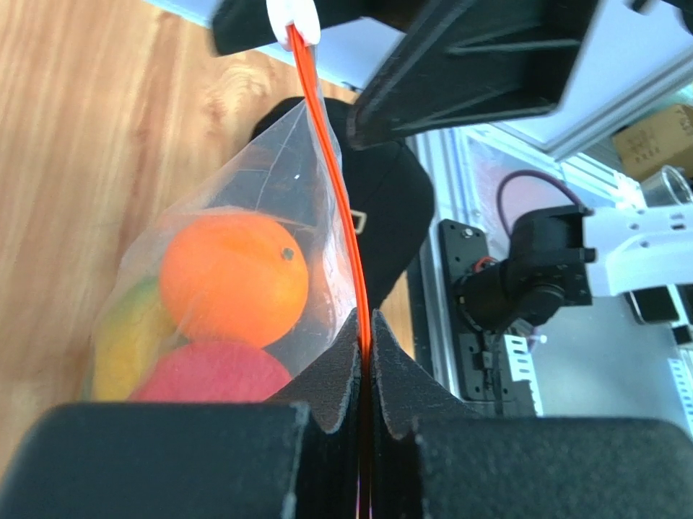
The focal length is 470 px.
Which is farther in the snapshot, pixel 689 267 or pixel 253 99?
pixel 253 99

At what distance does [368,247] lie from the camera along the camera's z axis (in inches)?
14.15

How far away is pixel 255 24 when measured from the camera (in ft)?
0.60

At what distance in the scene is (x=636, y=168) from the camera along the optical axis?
3.08 meters

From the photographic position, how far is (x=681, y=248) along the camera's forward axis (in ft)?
1.10

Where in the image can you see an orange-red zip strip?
(333,184)

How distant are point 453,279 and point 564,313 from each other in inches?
7.86

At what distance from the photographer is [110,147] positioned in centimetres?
35.9

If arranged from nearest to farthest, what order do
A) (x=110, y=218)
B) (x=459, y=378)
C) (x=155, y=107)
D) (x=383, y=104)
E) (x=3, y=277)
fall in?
(x=383, y=104), (x=3, y=277), (x=110, y=218), (x=155, y=107), (x=459, y=378)

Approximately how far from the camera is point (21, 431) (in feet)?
0.88

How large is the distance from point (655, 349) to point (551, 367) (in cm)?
26.9

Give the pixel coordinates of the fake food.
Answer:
(232,279)

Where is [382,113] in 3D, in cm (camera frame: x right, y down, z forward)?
(1.1, -4.2, 13.4)

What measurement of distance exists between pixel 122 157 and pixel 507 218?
453 millimetres

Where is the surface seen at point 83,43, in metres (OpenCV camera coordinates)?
(-0.210, -0.173, 0.382)

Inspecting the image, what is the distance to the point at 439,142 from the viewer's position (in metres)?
0.59

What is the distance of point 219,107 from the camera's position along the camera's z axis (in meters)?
0.43

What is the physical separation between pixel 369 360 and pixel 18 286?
27.9cm

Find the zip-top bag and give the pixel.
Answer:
(258, 200)

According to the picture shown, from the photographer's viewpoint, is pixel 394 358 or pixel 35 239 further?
pixel 35 239
